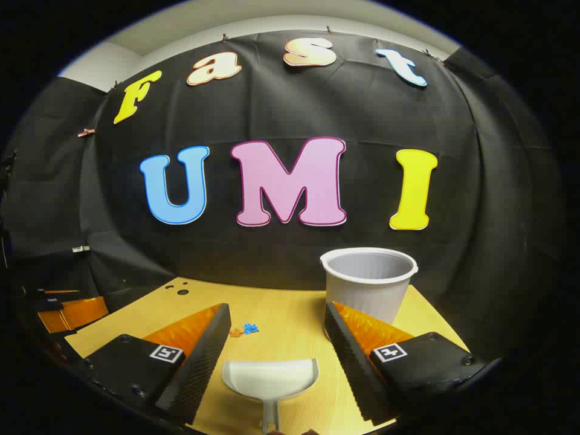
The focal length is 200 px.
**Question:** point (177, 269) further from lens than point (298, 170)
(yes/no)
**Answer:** yes

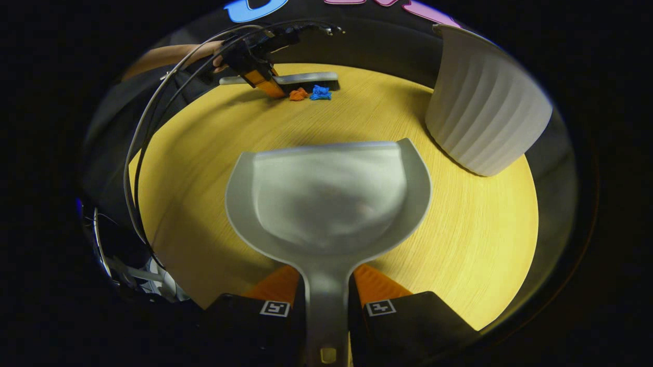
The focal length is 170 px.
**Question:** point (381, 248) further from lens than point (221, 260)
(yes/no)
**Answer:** no

